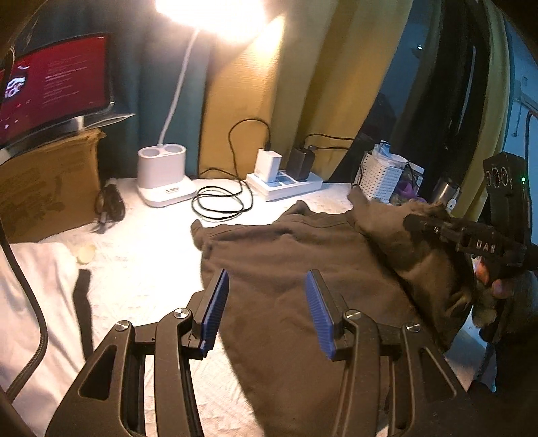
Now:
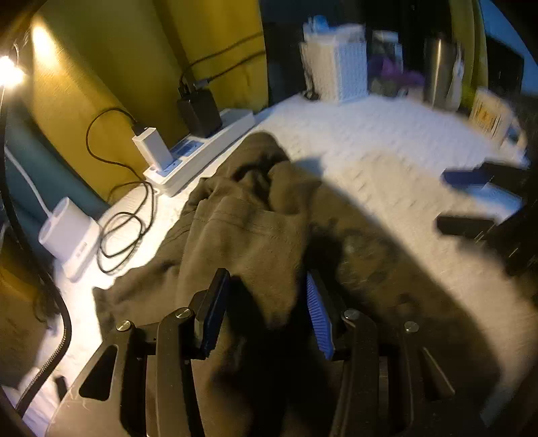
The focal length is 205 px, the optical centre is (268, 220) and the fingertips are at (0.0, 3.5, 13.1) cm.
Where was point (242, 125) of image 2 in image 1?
[315, 185]
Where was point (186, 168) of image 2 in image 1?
[282, 191]
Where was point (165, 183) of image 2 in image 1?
[270, 191]
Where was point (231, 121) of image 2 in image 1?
[311, 179]
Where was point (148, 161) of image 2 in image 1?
[258, 170]
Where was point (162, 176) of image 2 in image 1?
[267, 185]
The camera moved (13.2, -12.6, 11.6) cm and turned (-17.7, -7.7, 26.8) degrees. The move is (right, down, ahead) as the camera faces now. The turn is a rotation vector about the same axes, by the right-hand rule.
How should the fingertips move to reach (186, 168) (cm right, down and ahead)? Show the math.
Match in image 1: (282, 191)
Lens distortion: too large to triangulate
Depth ~ 25.2 cm
Right of the camera ~ -11.0 cm
Down from the camera ~ -6.8 cm
Offset = (right, down, depth) - fingertips = (-11.0, -6.8, 25.2) - (0.0, 3.5, 13.1) = (-11.0, -10.3, 12.1) cm
Between the fingers? no
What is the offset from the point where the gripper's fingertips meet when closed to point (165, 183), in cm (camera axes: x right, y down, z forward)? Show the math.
Match in image 1: (270, 191)
Lens distortion: too large to triangulate
Depth ~ 23.6 cm
Right of the camera ~ -13.2 cm
Down from the camera ~ -4.7 cm
Offset = (right, down, depth) - fingertips = (-13.2, -4.7, 23.6) - (0.0, 3.5, 13.1) = (-13.2, -8.2, 10.5) cm
Between the fingers? no
